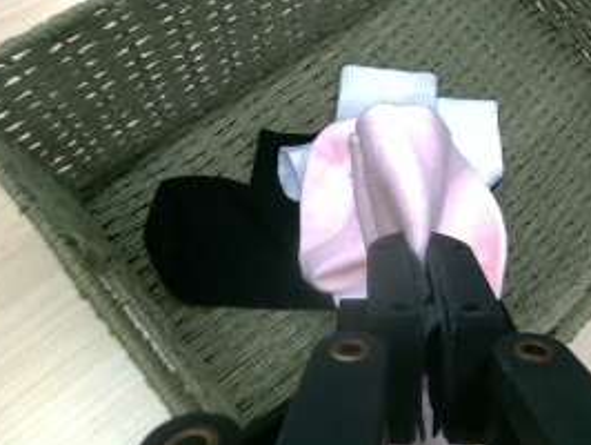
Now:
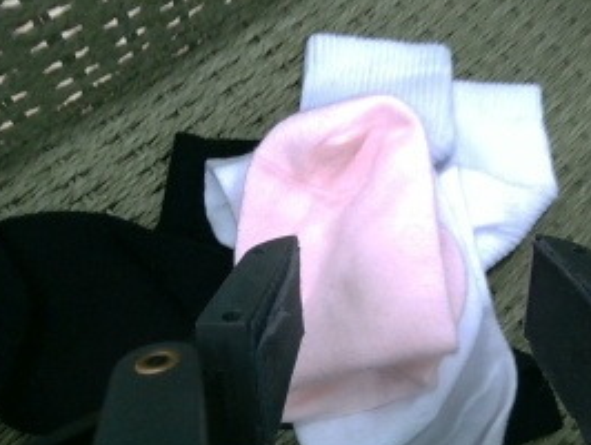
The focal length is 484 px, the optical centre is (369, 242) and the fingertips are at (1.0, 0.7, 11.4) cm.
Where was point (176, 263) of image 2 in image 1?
[265, 207]
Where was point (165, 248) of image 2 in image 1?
[258, 199]
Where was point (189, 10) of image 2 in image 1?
[267, 49]
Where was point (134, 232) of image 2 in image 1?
[241, 190]
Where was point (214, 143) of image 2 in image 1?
[283, 136]
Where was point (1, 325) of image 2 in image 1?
[166, 239]
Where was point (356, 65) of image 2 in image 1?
[373, 87]
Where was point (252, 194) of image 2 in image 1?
[310, 168]
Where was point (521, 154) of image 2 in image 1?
[481, 148]
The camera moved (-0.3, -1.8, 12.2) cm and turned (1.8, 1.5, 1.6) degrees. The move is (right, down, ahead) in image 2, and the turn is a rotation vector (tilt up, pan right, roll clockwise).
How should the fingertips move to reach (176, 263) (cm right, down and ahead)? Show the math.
Match in image 1: (265, 207)
Lens distortion: small
With the camera's turn undone = (265, 207) rotated by (-1.8, -1.5, -1.6) degrees = (251, 225)
Disparity in x = 251 - 176 = 75 px
Pixels from centre = 251 - 369 = -118 px
Depth = (focal length * move right - pixels from centre * move ahead) / disparity = (484 * (-0.3) - (-118) * 12.2) / 75 = (-145.2 - (-1439.6)) / 75 = 1294.4 / 75 = 17.3 cm
Right of the camera = (x - centre x) * depth / focal length = (176 - 369) * 17.3 / 484 = -6.9 cm
Down from the camera = (y - centre y) * depth / focal length = (263 - 242) * 17.3 / 484 = 0.8 cm
From the fingertips = (right, down, depth) - fingertips = (-6.9, 0.8, 17.3) - (1.0, 0.7, 11.4) = (-7.9, 0.1, 5.9) cm
Would closing now pinch that exact spot? no
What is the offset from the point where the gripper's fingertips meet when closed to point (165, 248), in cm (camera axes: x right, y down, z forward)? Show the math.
Match in image 1: (258, 199)
Lens distortion: small
With the camera's turn undone = (258, 199) rotated by (-1.8, -1.5, -1.6) degrees = (244, 217)
Disparity in x = 244 - 165 = 79 px
Pixels from centre = 244 - 369 = -125 px
Depth = (focal length * move right - pixels from centre * move ahead) / disparity = (484 * (-0.3) - (-125) * 12.2) / 79 = (-145.2 - (-1525)) / 79 = 1379.8 / 79 = 17.5 cm
Right of the camera = (x - centre x) * depth / focal length = (165 - 369) * 17.5 / 484 = -7.4 cm
Down from the camera = (y - centre y) * depth / focal length = (248 - 242) * 17.5 / 484 = 0.2 cm
From the fingertips = (right, down, depth) - fingertips = (-7.4, 0.2, 17.5) - (1.0, 0.7, 11.4) = (-8.4, -0.5, 6.1) cm
Would closing now pinch that exact spot? no
